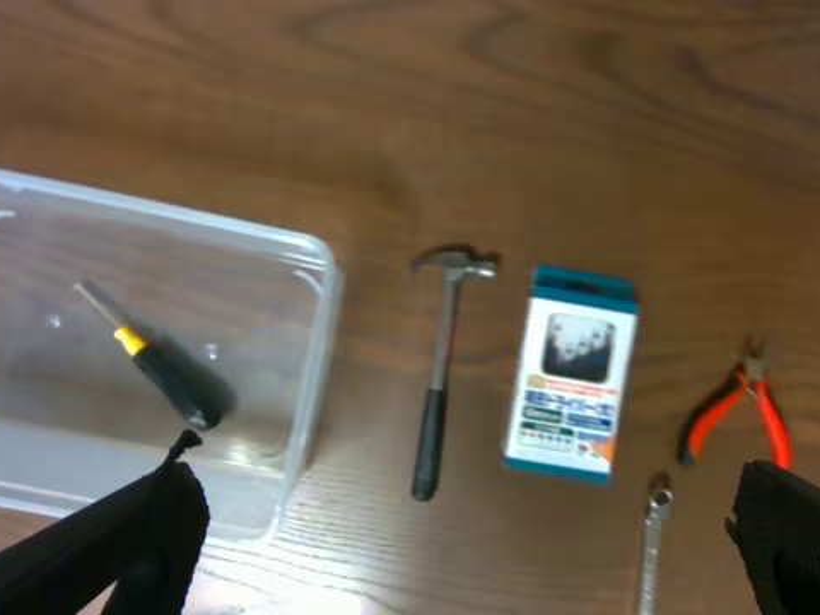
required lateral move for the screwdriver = left
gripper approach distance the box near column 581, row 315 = 28.8 cm
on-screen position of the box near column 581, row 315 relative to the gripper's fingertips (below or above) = above
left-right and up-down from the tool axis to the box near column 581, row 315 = 8.2 cm to the right, 10.1 cm down
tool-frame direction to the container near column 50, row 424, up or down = down
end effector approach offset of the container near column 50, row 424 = 26.0 cm
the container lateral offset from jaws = 31.0 cm to the left
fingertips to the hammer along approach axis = 30.8 cm
